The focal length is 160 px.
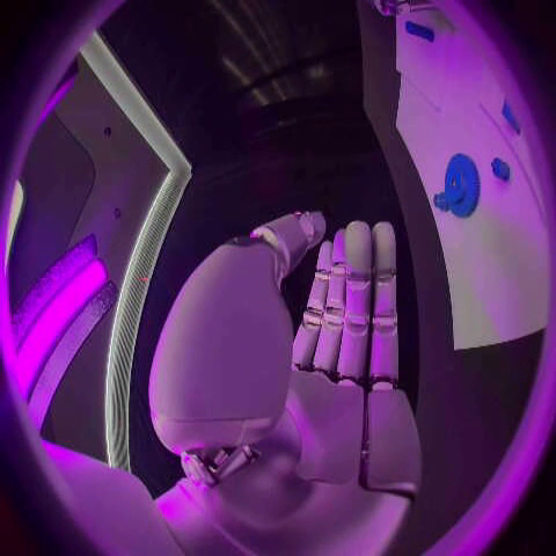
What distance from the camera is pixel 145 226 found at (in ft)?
3.940

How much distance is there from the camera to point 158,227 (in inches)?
51.88

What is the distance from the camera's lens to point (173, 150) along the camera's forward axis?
1363 millimetres
